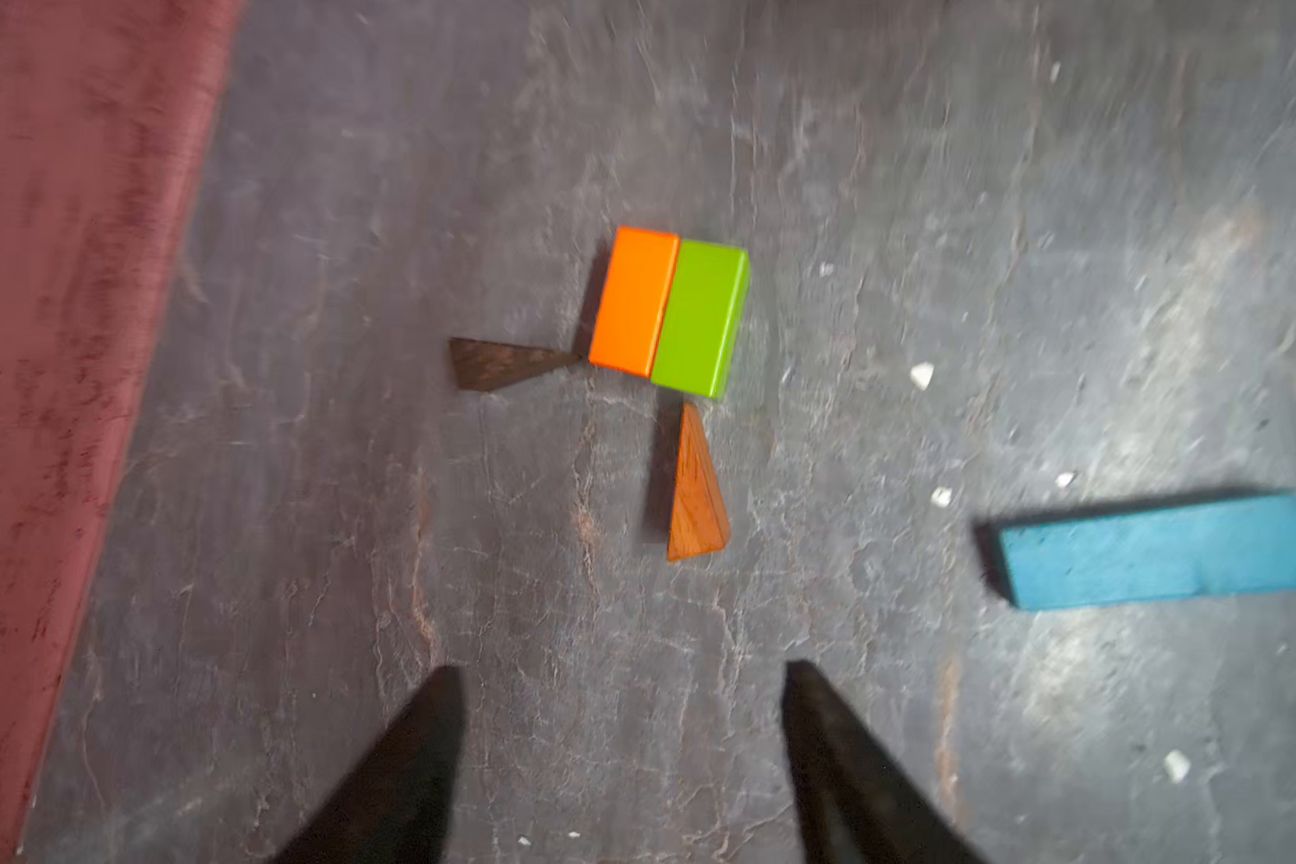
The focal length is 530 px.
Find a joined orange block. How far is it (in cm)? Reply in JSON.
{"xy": [633, 300], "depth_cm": 23.5}
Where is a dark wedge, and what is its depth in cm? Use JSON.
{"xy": [500, 364], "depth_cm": 25.5}
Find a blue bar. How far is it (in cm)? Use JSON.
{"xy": [1159, 551], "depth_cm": 18.6}
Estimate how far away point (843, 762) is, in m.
0.069
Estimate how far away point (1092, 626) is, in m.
0.203
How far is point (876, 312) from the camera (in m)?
0.232
